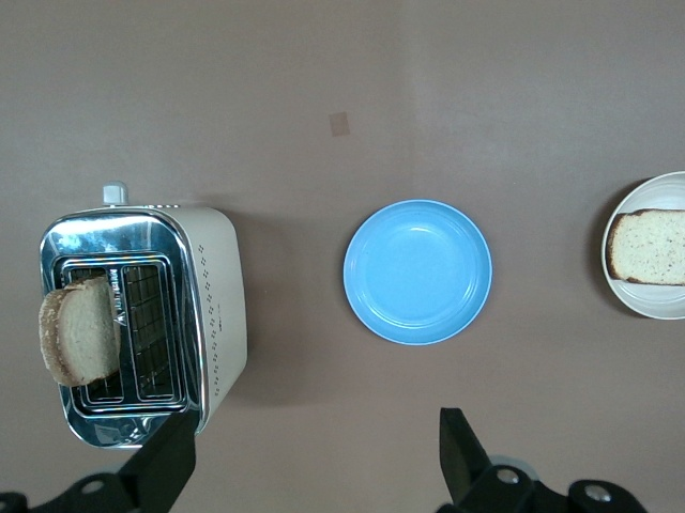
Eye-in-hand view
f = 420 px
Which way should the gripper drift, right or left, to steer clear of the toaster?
right

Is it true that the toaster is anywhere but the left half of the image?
no

